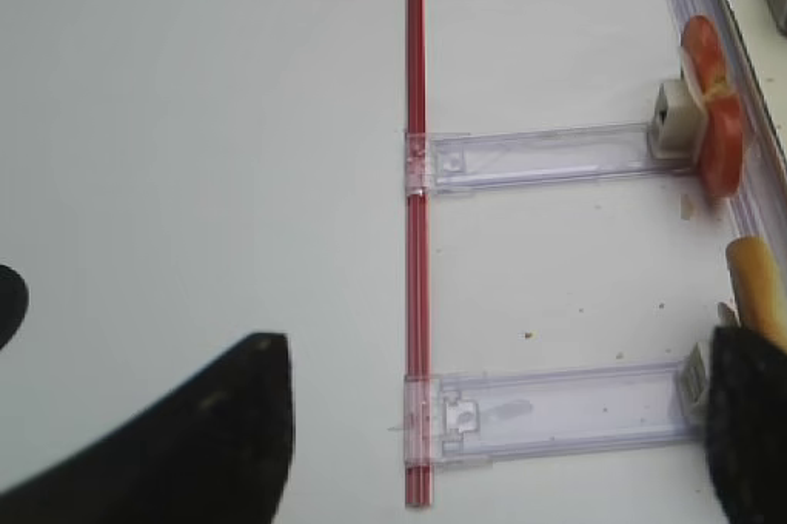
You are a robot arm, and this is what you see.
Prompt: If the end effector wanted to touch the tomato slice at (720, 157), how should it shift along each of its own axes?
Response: 10.4 centimeters right, 3.5 centimeters down, 22.7 centimeters forward.

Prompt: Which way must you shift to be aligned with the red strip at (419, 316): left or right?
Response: Left.

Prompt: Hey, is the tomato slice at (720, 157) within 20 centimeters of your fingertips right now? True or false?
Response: False.

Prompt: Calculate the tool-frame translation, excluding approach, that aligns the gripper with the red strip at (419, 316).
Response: 3.5 centimeters left, 11.0 centimeters down.

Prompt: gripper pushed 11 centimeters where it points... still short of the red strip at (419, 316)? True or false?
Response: True.

